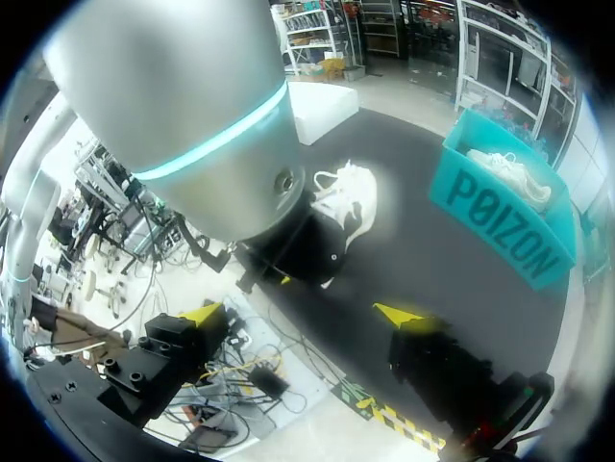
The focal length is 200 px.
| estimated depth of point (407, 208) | 41 centimetres |
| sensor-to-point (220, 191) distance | 8 centimetres |
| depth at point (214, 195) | 8 centimetres |
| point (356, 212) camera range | 37 centimetres |
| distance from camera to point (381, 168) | 49 centimetres |
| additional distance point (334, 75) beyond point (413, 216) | 216 centimetres |
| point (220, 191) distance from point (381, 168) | 50 centimetres |
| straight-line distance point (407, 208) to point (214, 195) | 43 centimetres |
